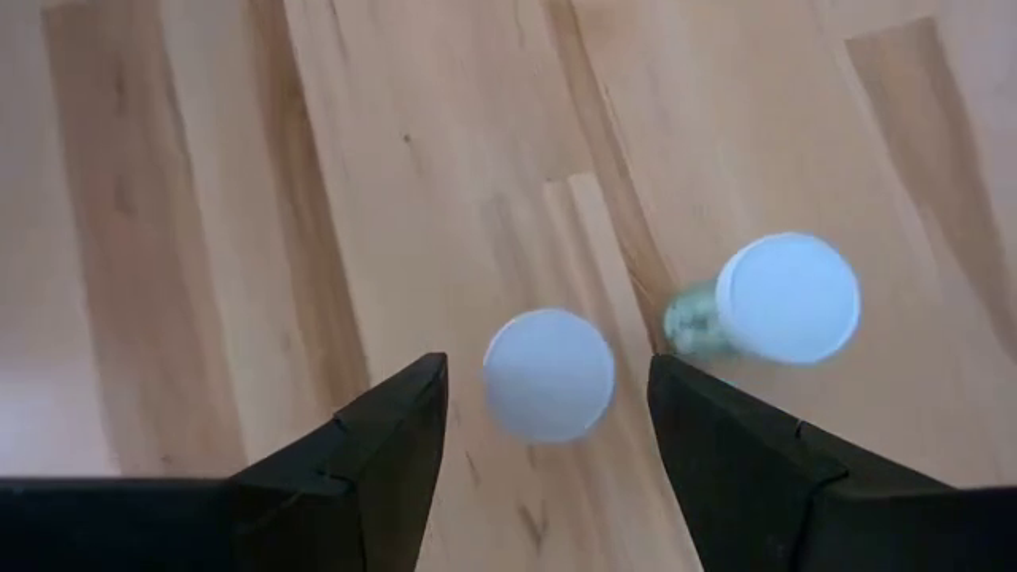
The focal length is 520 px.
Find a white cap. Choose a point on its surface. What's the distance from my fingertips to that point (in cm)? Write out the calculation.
Where the fingertips would meet: at (559, 379), depth: about 11.0 cm
White cap: at (549, 359), depth: about 10.1 cm
Ahead = object depth - fingertip depth = 10.1 - 11.0 = -0.9 cm
Right of the fingertips: about -0.3 cm
Down from the fingertips: about -0.5 cm
Straight-line distance = sqrt(ahead^2 + right^2 + down^2) = sqrt((-0.9)^2 + (-0.3)^2 + (-0.5)^2) = 1.1 cm
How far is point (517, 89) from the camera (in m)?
0.175
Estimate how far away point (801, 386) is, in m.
0.156
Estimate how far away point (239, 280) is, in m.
0.169
